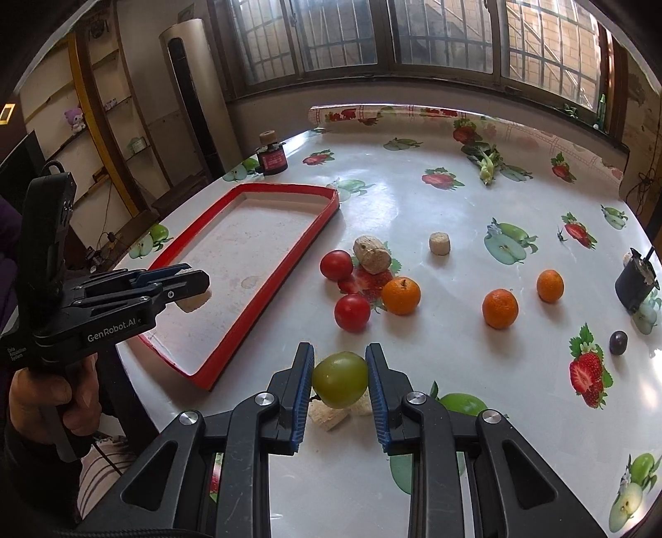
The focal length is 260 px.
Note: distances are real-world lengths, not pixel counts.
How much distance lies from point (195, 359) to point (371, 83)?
1.536m

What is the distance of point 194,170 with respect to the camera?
1.811 metres

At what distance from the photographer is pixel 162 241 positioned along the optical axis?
38.9 cm

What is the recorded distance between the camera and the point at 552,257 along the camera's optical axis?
0.813ft

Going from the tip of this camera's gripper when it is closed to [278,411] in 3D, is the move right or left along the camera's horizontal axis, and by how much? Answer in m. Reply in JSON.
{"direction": "left", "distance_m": 0.021}

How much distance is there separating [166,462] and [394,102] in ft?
5.116

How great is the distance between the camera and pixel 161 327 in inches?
10.22

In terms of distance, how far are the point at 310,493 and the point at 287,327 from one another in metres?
0.155

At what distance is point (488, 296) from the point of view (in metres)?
0.204

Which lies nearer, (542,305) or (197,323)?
(542,305)

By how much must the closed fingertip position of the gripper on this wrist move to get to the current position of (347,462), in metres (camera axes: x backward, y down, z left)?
(-0.027, 0.095, -0.006)

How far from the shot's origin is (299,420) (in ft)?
0.252

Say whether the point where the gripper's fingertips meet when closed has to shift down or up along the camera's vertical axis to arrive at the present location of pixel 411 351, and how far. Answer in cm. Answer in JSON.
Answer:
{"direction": "down", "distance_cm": 2.1}

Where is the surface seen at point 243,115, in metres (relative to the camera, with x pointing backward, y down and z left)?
(-1.684, -1.427, 0.794)

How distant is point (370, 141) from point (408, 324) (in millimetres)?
506

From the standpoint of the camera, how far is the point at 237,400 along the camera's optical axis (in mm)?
198

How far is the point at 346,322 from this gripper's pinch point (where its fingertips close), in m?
0.087

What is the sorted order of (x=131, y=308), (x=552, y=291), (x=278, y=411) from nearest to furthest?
(x=278, y=411)
(x=131, y=308)
(x=552, y=291)

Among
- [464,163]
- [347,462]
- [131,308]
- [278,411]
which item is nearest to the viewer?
[278,411]

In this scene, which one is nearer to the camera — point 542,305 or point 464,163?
point 542,305

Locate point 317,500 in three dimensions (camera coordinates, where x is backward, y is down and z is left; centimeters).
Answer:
(-13.7, 15.9, 1.5)

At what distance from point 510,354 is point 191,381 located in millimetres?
283

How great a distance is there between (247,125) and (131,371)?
217.3 cm

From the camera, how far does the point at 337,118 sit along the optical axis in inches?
21.92

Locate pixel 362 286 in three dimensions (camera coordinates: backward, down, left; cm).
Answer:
(-26.3, 0.2, -2.5)

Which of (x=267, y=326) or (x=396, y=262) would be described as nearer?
(x=267, y=326)

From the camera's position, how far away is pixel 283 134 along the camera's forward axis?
1673 millimetres
